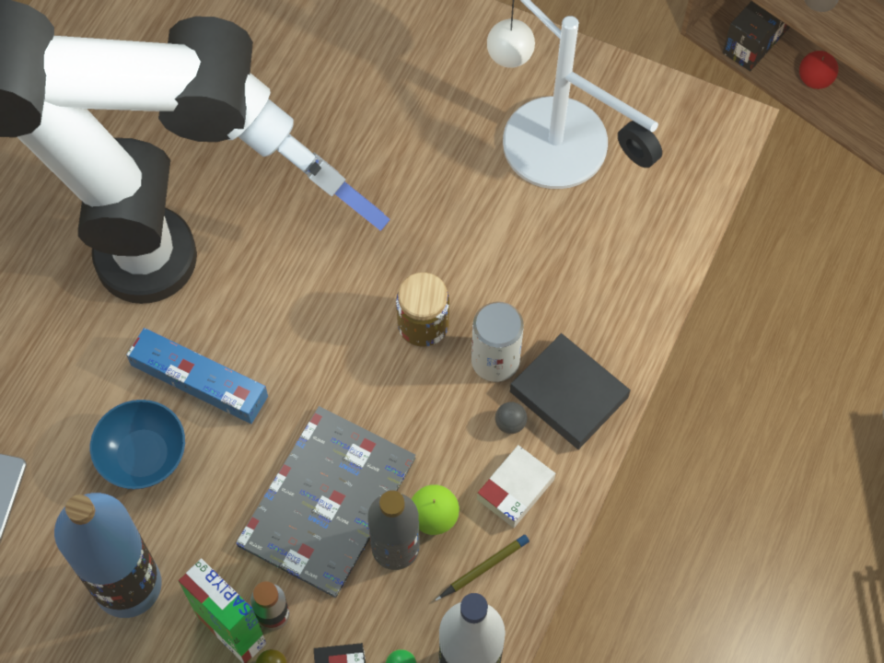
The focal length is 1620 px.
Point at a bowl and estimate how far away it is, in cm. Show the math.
Location: (137, 444)
Edge pixels: (90, 444), (184, 444)
Apparent size = 184 − 90 = 94 px
Physical size ≈ 12.2 cm
Depth = focal length × physical size / apparent size = 1620 × 12.2 / 94 = 210.3 cm
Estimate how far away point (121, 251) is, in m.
2.133
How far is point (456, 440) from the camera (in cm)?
216.8
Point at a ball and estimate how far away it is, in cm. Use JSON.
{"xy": [510, 417], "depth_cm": 213.7}
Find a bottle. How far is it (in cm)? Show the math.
Location: (471, 633)
Edge pixels: (439, 628), (504, 628)
Apparent size = 504 − 439 = 65 px
Physical size ≈ 7.4 cm
Depth = focal length × physical size / apparent size = 1620 × 7.4 / 65 = 184.4 cm
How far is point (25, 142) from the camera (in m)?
1.931
